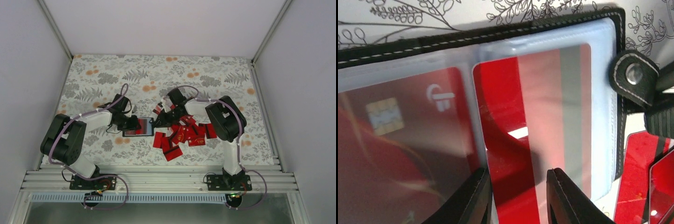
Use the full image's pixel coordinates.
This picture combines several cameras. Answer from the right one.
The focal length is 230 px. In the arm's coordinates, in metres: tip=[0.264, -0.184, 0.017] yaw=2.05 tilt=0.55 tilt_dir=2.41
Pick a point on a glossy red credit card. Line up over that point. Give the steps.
Glossy red credit card: pixel (533, 104)
Spot straight below the gripper: (519, 179)
Gap right in the image ≈ 0.009 m
Gap up in the image ≈ 0.032 m
Image right, in the arm's axes = (cos(yaw), sin(yaw)) = (cos(2.05), sin(2.05)) = (-0.461, 0.887)
Image up, in the arm's axes = (-sin(yaw), cos(yaw)) = (-0.887, -0.461)
Move = gap right · image right + gap up · image up = 0.009 · (-0.461, 0.887) + 0.032 · (-0.887, -0.461) = (-0.033, -0.007) m
Goal = tip + move = (0.264, -0.184) + (-0.033, -0.007) = (0.231, -0.191) m
Length of the move = √((-0.033)² + (-0.007)²) = 0.034 m
Lined up already (within 0.02 m)? 0.034 ≥ 0.02, so no
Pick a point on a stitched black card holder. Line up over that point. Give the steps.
Stitched black card holder: pixel (451, 37)
Spot straight below the gripper: (519, 179)
Gap right in the image ≈ -0.021 m
Gap up in the image ≈ 0.058 m
Image right, in the arm's axes = (cos(yaw), sin(yaw)) = (cos(2.05), sin(2.05)) = (-0.461, 0.887)
Image up, in the arm's axes = (-sin(yaw), cos(yaw)) = (-0.887, -0.461)
Move = gap right · image right + gap up · image up = -0.021 · (-0.461, 0.887) + 0.058 · (-0.887, -0.461) = (-0.042, -0.045) m
Goal = tip + move = (0.264, -0.184) + (-0.042, -0.045) = (0.222, -0.229) m
Length of the move = √((-0.042)² + (-0.045)²) = 0.062 m
Lined up already (within 0.02 m)? 0.062 ≥ 0.02, so no
